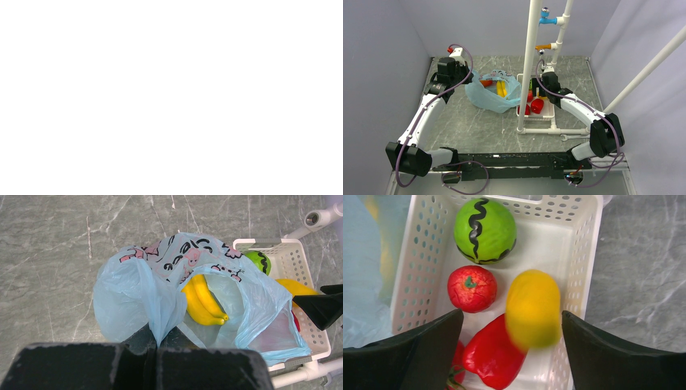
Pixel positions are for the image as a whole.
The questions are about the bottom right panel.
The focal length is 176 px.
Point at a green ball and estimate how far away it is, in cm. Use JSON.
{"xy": [484, 229], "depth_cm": 19.5}
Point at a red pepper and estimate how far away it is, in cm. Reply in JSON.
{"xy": [494, 355], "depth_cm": 19.7}
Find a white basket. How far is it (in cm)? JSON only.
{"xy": [581, 268], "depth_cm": 20.2}
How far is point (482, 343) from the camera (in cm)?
20.1
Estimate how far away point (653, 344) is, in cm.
26.1
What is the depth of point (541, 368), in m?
0.264
